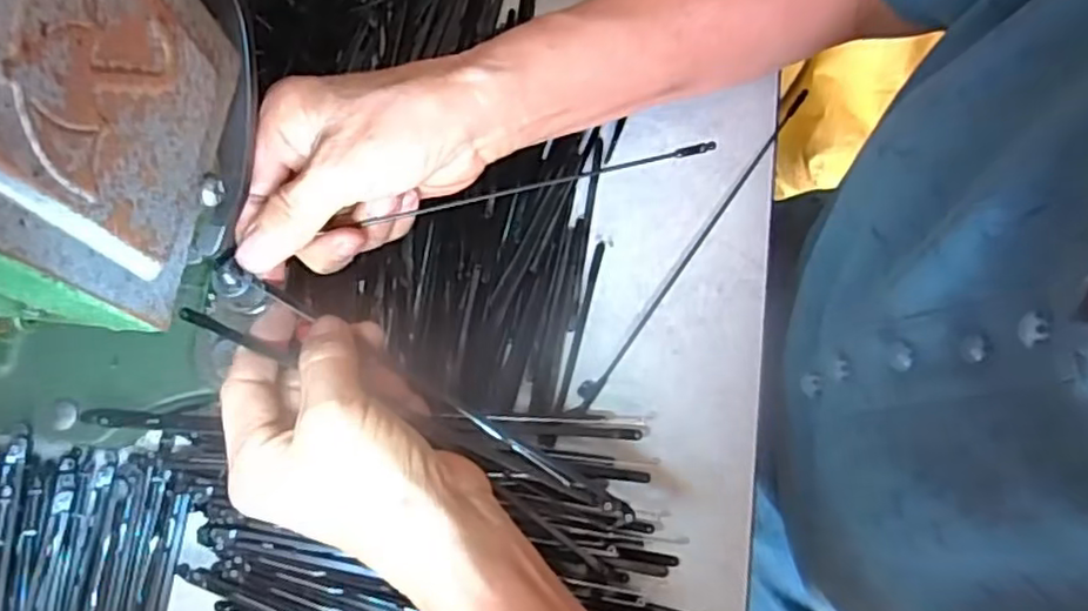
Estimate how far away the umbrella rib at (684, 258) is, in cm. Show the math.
Edges: (795, 97), (572, 413)
Physical span ≈ 18.7 cm
Apparent span = √((795 − 572)² + (413 − 97)²) = 387 px
Focal length ≈ 770 px
Depth = focal length × physical span / apparent span = 770 × 18.7 / 387 = 37.2 cm
